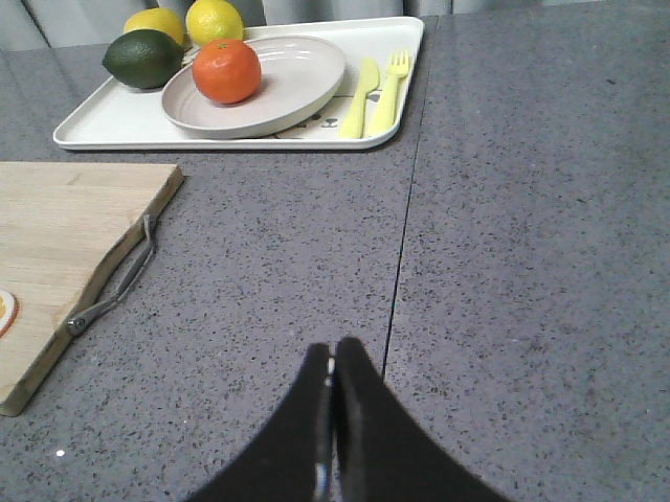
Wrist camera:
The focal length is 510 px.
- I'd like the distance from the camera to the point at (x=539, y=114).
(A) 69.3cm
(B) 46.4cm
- B
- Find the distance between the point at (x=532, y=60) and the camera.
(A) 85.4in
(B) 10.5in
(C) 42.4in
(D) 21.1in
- D
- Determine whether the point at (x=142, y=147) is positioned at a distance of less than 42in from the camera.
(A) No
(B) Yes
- B
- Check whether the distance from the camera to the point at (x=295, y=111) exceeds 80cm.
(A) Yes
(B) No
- B
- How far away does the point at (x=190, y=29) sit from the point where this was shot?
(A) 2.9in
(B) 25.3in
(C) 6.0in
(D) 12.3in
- B
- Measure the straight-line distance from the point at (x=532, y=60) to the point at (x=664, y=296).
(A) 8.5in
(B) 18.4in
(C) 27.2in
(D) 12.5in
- D
